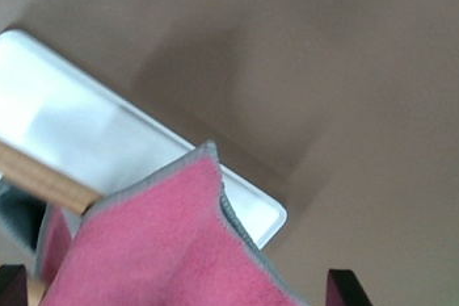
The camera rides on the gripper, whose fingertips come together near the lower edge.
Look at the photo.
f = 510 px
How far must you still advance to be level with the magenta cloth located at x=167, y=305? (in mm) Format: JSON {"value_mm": 78}
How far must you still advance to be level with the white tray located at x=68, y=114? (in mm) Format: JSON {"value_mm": 165}
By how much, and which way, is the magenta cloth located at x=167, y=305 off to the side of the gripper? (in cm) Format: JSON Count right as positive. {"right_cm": -1.1}
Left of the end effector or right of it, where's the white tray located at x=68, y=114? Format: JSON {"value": "left"}
